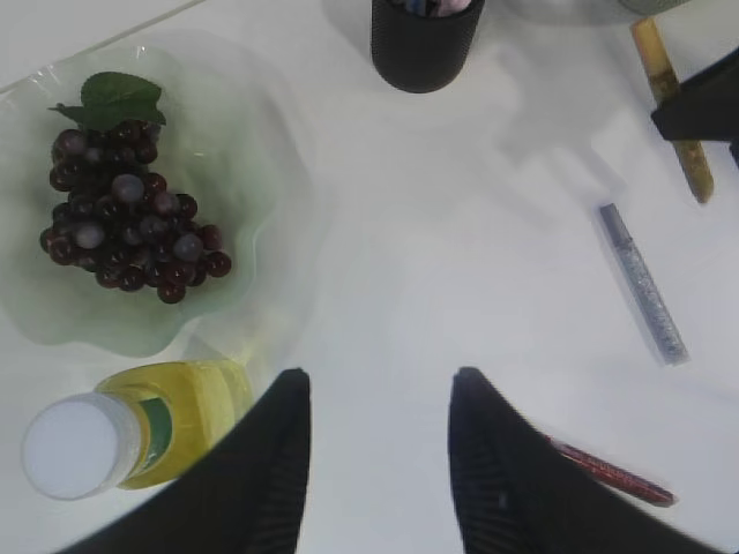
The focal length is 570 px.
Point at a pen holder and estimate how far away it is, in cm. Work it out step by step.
Location: (419, 52)
Edges: (372, 46), (469, 46)
Size in pixels = 469 − 372 = 97 px
Actual size ≈ 7.4 cm
Distance = focal length × actual size / size in pixels = 570 × 7.4 / 97 = 43.5 cm
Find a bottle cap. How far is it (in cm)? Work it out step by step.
Location: (83, 443)
Edges: (62, 401), (100, 492)
Size in pixels = √((100 − 62)² + (492 − 401)²) = 99 px
Actual size ≈ 3.8 cm
Distance = focal length × actual size / size in pixels = 570 × 3.8 / 99 = 21.9 cm
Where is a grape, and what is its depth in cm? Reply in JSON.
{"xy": [88, 236], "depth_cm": 36.3}
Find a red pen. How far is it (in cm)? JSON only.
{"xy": [621, 479], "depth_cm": 40.9}
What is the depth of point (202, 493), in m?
0.074
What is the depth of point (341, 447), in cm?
42.0
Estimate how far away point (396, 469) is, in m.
0.417
